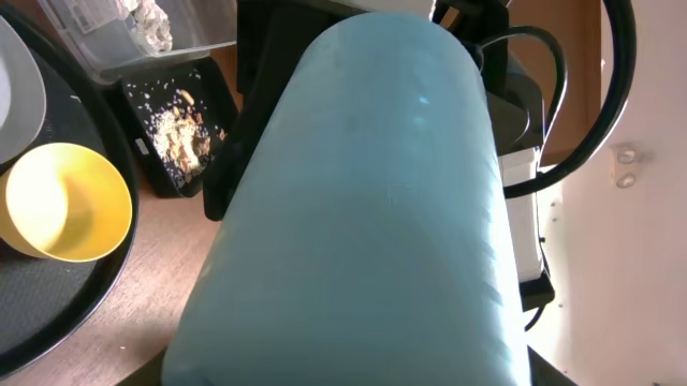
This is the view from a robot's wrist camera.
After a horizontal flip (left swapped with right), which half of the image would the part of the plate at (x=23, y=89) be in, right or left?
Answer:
Right.
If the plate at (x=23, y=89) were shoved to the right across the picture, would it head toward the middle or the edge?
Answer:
The middle.
